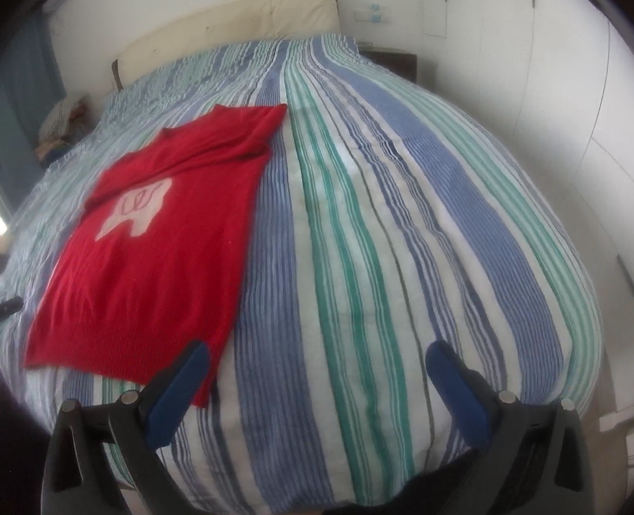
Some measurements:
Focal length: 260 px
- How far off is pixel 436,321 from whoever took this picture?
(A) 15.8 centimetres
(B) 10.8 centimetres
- A
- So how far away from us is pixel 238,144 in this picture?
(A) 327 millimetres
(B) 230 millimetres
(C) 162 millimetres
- A
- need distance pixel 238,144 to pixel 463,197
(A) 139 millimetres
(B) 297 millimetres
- B
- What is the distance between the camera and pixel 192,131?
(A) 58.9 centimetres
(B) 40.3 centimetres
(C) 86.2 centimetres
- B
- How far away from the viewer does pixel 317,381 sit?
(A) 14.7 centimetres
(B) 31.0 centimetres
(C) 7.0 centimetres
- A
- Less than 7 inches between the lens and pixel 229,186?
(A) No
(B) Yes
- A
